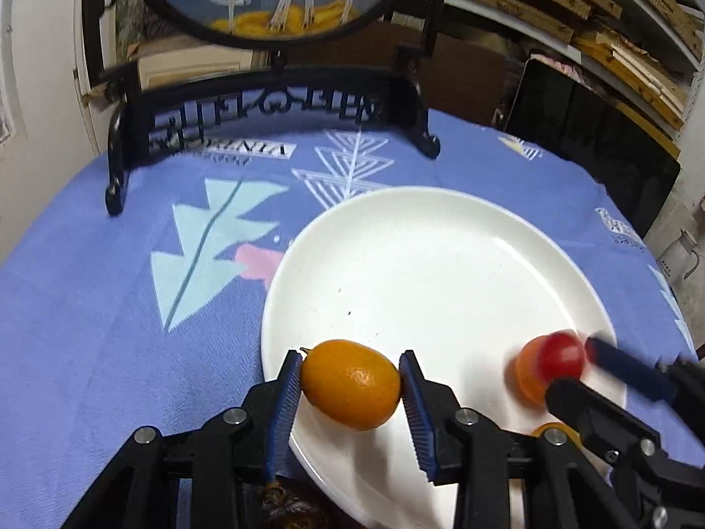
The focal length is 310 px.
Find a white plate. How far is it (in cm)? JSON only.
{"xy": [445, 276], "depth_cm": 21.6}
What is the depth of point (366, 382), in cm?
10.1
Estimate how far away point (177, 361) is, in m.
0.155
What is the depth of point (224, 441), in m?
0.065
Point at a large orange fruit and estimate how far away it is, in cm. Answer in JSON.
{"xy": [349, 382], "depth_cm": 10.1}
